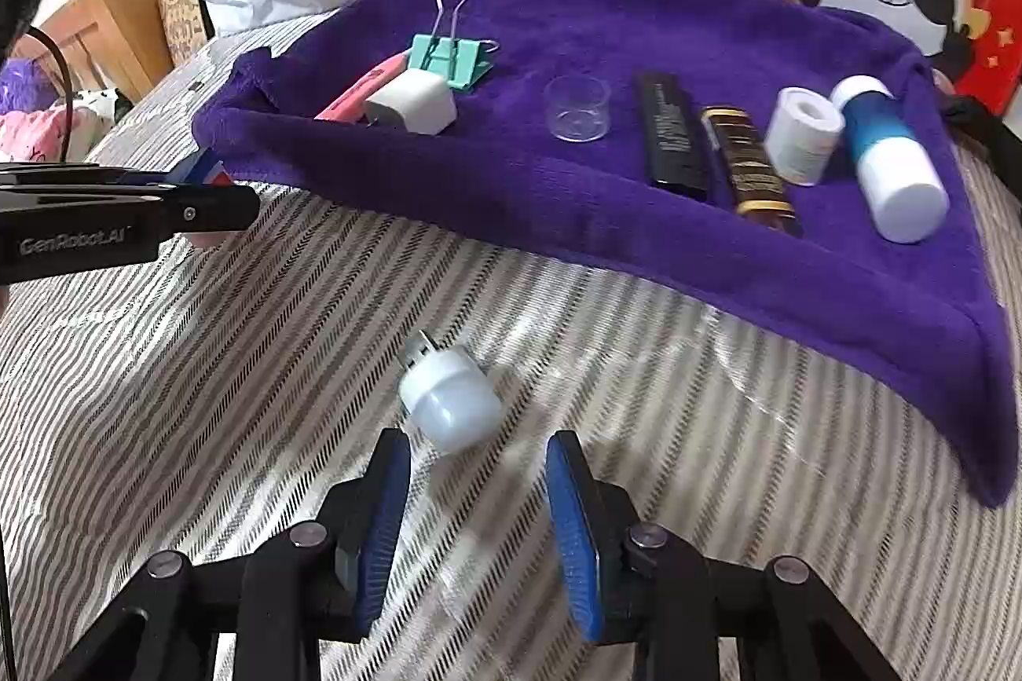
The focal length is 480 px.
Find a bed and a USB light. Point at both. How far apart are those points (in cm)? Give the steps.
Bed: at (744, 494), depth ≈ 11.6 cm
USB light: at (451, 405), depth ≈ 12.5 cm
Gap in the image plane ≈ 8.7 cm
Depth gap = 12.5 − 11.6 = 0.9 cm
Distance = √(gap in the image plane² + depth gap²) = √(8.7² + 0.9²) = 8.7 cm
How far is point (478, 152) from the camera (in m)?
0.14
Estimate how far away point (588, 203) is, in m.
0.13
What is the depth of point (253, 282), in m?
0.18
